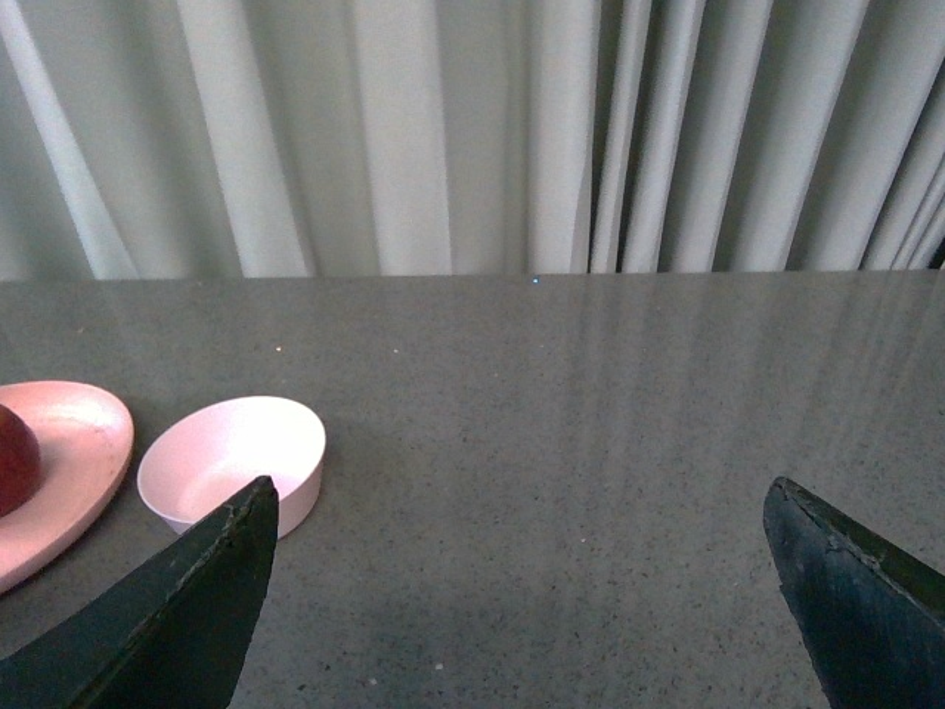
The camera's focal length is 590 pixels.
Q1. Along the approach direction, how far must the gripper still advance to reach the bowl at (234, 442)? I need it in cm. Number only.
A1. 27.5

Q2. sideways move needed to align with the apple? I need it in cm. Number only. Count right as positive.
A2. -31.8

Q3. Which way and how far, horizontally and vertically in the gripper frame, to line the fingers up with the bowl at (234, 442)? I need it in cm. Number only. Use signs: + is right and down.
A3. (-18.9, 20.4)

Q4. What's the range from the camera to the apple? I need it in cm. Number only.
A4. 39.9

